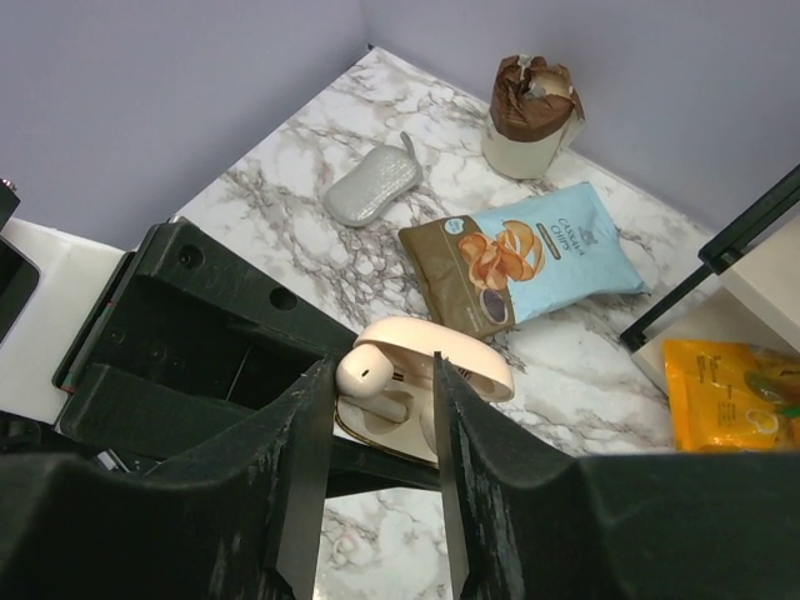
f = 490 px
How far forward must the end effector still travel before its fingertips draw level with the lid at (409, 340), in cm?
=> approximately 0.5 cm
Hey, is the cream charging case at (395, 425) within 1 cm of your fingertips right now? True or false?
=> false
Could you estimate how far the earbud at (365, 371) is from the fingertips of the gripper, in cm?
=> approximately 0.7 cm
